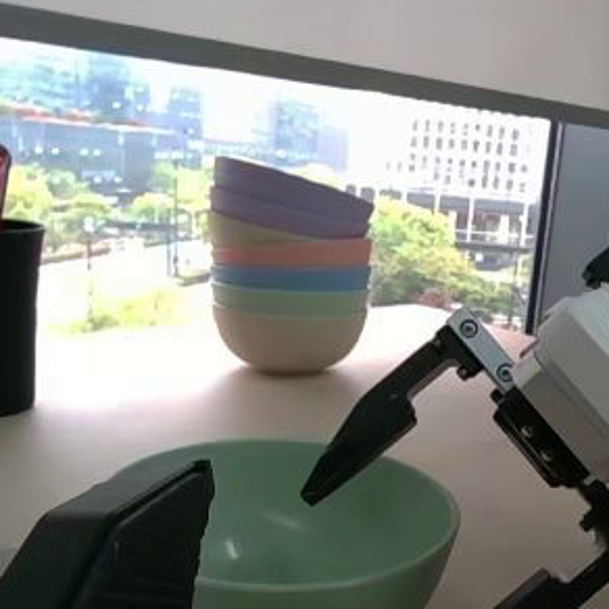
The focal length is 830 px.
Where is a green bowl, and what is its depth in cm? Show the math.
Location: (247, 299)
Opposite edges: (213, 296), (365, 303)
Apparent size = sqrt((365 - 213)^2 + (303 - 296)^2) = 152 px
Physical size: about 12.2 cm
Distance = focal length * physical size / apparent size = 830 * 12.2 / 152 = 66.6 cm
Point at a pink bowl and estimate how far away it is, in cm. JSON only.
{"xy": [349, 251], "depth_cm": 65.3}
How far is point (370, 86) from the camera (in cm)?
91.7
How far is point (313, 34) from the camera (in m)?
0.840
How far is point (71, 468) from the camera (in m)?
0.457
